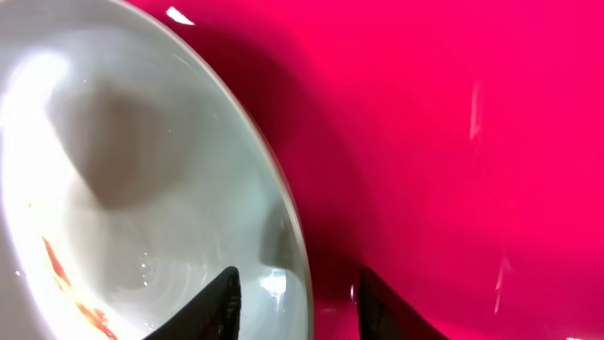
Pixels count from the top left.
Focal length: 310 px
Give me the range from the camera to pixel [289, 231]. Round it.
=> around 4 in
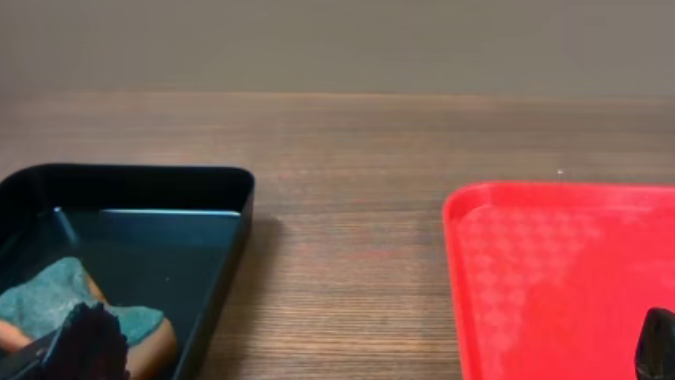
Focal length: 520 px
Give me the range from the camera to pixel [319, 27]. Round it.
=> around 23 in
